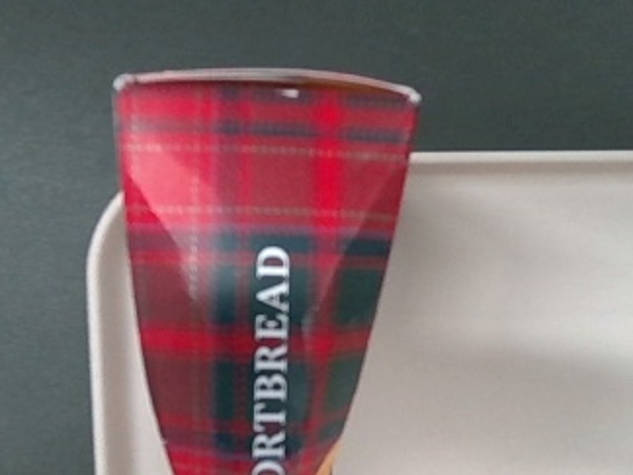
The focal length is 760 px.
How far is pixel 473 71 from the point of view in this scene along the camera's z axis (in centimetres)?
24.2

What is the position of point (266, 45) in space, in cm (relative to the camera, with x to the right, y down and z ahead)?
(-1.5, -5.8, 23.9)

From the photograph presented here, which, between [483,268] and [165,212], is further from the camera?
[483,268]

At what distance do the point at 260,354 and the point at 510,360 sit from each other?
15.3 centimetres

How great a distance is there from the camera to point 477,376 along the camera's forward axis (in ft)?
0.776

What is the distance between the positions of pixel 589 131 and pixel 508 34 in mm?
39

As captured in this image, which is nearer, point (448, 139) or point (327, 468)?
point (327, 468)

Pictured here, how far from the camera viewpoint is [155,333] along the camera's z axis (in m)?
0.106

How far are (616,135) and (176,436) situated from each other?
0.620ft

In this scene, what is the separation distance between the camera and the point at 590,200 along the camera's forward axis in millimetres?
241

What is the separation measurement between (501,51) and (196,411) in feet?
0.583

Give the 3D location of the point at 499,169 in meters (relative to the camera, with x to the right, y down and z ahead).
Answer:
(0.056, -0.021, 0.238)

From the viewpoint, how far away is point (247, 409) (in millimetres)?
102

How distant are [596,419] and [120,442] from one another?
151 mm

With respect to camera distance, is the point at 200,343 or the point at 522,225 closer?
the point at 200,343

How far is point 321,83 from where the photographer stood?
4.10 inches

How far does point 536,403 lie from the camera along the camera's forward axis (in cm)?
23.7

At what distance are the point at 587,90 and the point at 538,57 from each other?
0.019 m

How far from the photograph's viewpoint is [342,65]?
24.0 cm

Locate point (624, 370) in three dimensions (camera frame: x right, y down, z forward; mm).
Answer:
(98, 42, 239)

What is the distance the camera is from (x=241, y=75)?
0.338ft
